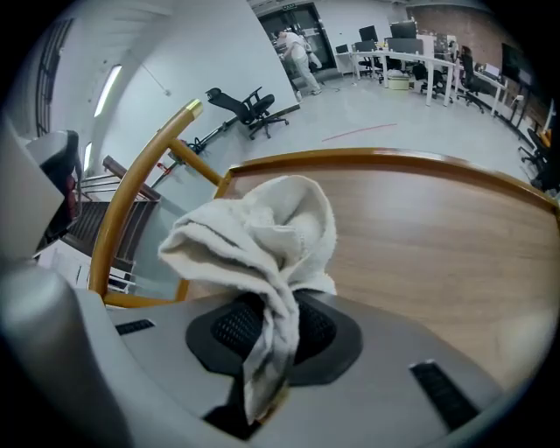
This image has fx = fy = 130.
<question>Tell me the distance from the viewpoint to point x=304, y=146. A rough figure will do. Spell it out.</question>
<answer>one hundred thirty centimetres</answer>
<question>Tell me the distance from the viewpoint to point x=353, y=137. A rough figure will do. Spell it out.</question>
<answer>one hundred eight centimetres</answer>
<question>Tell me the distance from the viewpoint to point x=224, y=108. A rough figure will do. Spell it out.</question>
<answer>one hundred forty-four centimetres</answer>
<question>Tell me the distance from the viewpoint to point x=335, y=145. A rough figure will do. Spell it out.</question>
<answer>one hundred twelve centimetres</answer>
